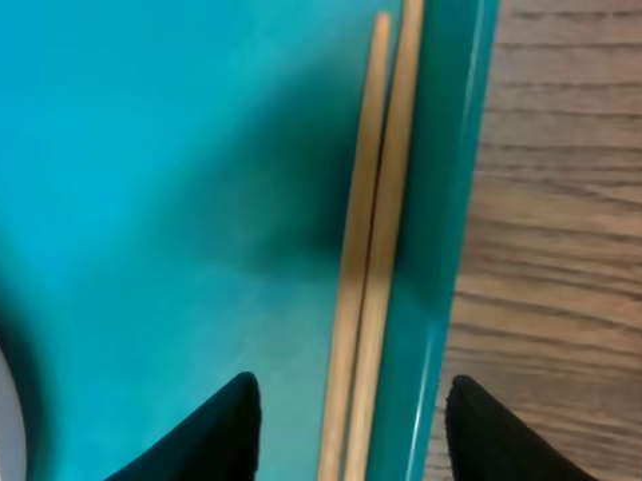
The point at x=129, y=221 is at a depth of 5 inches.
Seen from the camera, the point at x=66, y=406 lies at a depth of 6 inches.
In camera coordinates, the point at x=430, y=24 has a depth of 4 inches.
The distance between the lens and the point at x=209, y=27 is 4 inches.
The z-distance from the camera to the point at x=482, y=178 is 4 inches.
